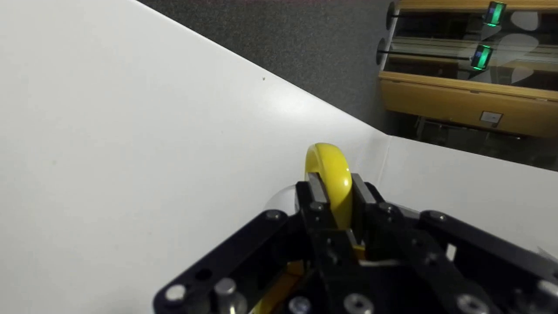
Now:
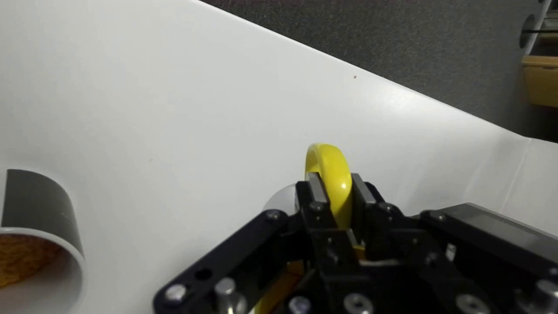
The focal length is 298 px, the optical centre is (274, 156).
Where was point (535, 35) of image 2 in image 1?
[386, 55]
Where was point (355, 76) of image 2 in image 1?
[263, 78]
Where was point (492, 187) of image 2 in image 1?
[367, 177]
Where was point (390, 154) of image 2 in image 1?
[293, 150]
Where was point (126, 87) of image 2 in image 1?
[23, 77]
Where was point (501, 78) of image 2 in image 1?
[365, 88]
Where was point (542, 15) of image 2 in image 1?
[389, 40]
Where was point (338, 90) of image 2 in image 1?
[249, 91]
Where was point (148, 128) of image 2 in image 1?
[52, 126]
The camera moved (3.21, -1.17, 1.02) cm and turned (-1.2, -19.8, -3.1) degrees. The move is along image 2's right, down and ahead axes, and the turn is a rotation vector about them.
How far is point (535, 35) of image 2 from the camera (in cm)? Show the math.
Match in image 1: (386, 55)
Lens distortion: small
Without the rotation = (386, 55) rotated by (1.2, 19.8, 3.1) degrees = (537, 34)
Shift in x = 537 - 535 = 2 px, too small to triangulate
Depth by eye ≈ 319.7 cm
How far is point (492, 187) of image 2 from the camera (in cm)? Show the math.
Match in image 1: (367, 177)
Lens distortion: small
Without the rotation = (367, 177) rotated by (1.2, 19.8, 3.1) degrees = (498, 183)
Shift in x = 498 - 492 = 6 px, too small to triangulate
Depth by eye ≈ 104.0 cm
